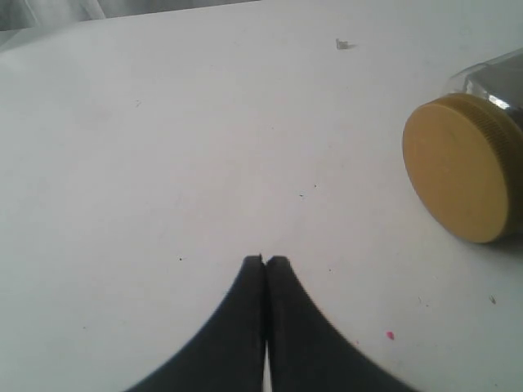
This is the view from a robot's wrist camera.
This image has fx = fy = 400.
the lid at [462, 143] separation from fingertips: 161 millimeters.
